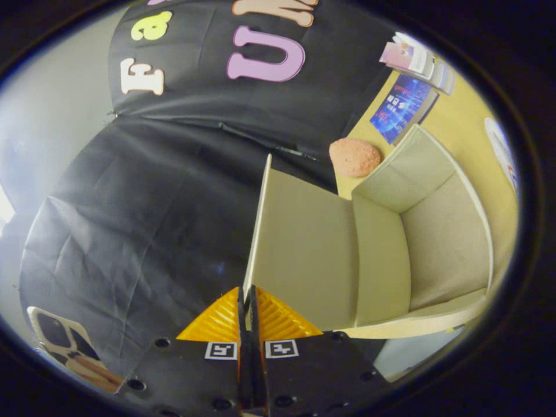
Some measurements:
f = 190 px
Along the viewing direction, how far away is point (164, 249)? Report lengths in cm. Around 53.2 centimetres.
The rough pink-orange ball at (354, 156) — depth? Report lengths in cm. Around 53.6 centimetres.
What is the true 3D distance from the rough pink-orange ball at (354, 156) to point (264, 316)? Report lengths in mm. It comes to 565 millimetres.
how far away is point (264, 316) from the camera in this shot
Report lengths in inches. Its depth is about 3.8 inches.
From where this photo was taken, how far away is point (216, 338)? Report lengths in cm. The camera is 6.9 centimetres from point (216, 338).
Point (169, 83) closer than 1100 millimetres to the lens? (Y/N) Y
